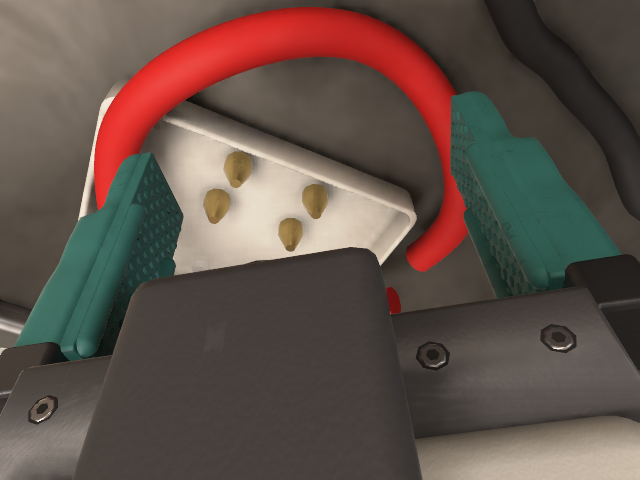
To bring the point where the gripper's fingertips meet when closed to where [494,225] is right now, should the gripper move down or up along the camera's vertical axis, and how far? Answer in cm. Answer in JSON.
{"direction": "down", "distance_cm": 2.3}

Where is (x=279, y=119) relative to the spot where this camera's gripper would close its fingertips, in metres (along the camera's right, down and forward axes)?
(-0.018, -0.040, 0.102)

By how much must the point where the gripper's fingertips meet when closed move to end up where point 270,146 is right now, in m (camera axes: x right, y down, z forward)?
(-0.022, -0.024, 0.095)

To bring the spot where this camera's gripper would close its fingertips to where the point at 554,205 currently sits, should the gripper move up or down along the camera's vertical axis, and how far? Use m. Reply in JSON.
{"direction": "down", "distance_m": 0.019}

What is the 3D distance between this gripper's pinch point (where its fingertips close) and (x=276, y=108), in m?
0.109

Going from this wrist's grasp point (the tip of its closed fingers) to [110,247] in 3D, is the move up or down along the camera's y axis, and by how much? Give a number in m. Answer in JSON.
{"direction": "down", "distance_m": 0.028}

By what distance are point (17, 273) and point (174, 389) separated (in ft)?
1.139

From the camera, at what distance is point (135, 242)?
0.124 metres

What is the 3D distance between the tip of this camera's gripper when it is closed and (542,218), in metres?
0.081

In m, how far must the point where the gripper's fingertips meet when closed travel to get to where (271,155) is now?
0.093

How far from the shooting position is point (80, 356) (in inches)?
3.87

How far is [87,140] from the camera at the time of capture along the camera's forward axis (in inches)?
10.31

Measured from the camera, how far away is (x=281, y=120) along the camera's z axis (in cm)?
25.8

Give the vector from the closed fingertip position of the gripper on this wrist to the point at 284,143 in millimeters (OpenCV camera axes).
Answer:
(-15, -27, 103)

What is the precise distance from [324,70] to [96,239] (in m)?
0.160

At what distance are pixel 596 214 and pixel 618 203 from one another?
0.047 ft

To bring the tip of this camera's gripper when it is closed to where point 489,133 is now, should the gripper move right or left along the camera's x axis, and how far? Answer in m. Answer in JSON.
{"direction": "right", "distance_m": 0.049}

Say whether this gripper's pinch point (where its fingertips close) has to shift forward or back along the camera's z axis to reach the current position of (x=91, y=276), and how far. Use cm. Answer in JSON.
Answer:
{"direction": "back", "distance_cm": 4.5}

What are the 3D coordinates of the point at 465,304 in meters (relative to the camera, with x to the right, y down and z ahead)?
(0.023, 0.010, 0.074)

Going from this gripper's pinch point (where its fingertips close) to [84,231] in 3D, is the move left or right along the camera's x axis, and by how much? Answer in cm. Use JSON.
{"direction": "left", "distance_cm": 5.7}
